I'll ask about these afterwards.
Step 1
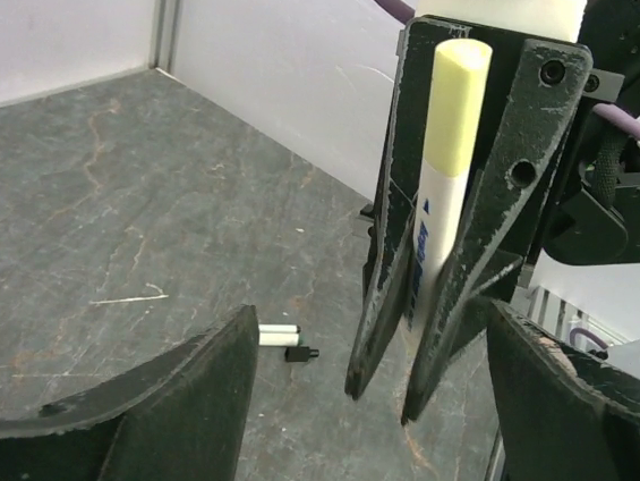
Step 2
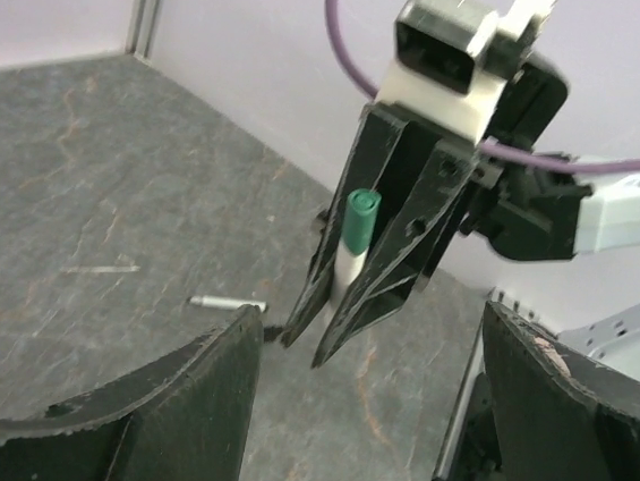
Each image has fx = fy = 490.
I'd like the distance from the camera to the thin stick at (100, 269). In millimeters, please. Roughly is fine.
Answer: 508
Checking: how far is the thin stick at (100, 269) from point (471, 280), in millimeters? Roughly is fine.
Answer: 535
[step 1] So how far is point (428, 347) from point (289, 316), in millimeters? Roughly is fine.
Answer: 414
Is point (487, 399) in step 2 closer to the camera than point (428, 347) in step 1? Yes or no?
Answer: no
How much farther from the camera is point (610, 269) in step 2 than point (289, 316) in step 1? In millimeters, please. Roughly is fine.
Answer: 137
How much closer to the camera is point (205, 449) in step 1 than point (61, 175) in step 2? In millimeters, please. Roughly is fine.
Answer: 476
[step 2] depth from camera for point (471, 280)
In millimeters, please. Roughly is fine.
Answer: 775
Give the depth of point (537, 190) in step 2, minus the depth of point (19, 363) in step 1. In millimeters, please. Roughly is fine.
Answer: -109
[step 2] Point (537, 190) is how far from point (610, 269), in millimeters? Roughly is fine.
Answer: 469
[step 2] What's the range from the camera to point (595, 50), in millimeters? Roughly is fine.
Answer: 576
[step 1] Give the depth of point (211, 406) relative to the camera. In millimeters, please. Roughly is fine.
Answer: 109
